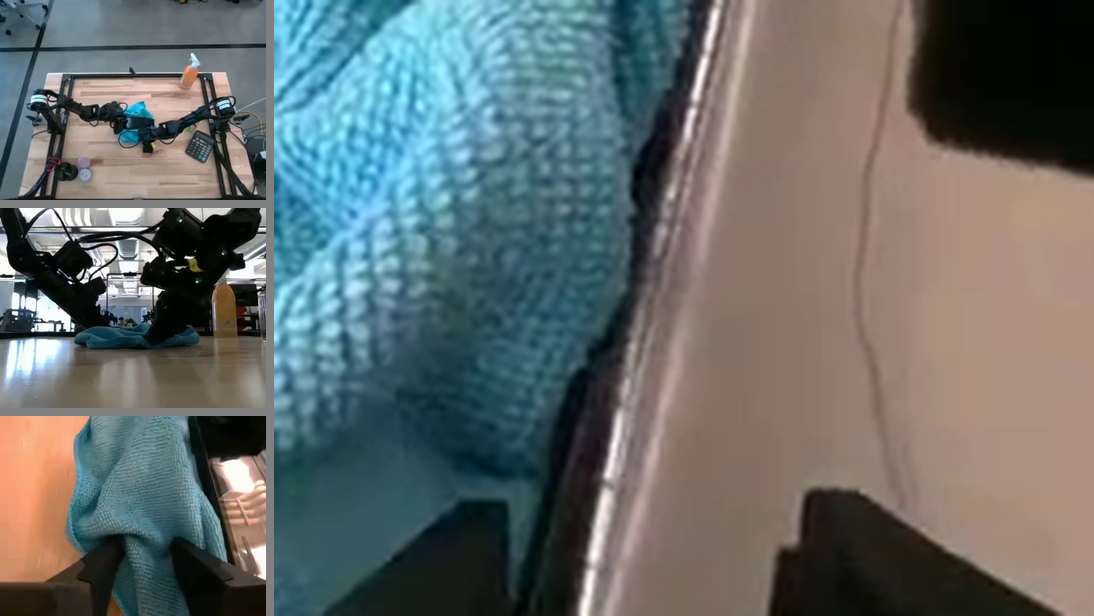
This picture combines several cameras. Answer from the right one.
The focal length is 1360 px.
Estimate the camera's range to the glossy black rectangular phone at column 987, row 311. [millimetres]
133 millimetres.
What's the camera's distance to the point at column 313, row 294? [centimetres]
10.2 centimetres.
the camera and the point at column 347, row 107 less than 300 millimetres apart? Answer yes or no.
Yes.
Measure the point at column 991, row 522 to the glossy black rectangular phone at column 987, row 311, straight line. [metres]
0.021 metres.
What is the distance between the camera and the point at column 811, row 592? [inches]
4.1 inches.
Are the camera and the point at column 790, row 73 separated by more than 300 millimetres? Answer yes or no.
No.
